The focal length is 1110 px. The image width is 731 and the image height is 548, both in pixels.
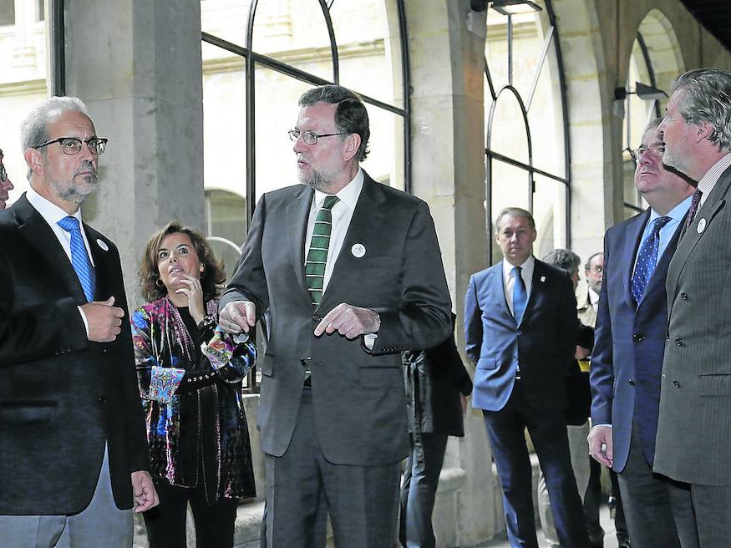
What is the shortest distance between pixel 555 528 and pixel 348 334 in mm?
3608

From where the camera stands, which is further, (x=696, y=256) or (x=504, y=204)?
(x=504, y=204)

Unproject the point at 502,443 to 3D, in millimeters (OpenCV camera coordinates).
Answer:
(743, 917, 6002)

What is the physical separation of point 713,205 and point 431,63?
4764mm

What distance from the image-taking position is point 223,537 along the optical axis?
410 cm

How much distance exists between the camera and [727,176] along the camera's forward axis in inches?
117

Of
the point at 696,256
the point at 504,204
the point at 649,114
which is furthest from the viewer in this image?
the point at 649,114

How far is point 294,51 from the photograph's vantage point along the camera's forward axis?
6.39 metres

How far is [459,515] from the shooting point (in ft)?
24.1

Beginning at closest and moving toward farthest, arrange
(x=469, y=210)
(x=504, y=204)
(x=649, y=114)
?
(x=469, y=210) < (x=504, y=204) < (x=649, y=114)

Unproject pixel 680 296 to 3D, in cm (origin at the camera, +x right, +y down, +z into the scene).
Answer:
(85, 6, 300)

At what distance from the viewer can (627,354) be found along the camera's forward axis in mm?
3880

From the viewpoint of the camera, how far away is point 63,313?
2854 millimetres

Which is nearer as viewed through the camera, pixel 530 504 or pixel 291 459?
pixel 291 459

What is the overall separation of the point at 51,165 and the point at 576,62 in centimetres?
826

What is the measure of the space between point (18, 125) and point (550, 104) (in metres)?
6.90

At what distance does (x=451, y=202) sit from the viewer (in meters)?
7.42

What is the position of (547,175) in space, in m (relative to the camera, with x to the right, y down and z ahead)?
(1.68, -0.91, 10.21)

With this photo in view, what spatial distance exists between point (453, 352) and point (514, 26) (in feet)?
15.7

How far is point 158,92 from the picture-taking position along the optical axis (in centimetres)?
460

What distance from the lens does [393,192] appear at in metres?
3.26

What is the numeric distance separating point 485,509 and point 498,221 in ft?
7.72

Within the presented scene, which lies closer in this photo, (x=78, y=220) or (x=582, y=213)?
(x=78, y=220)
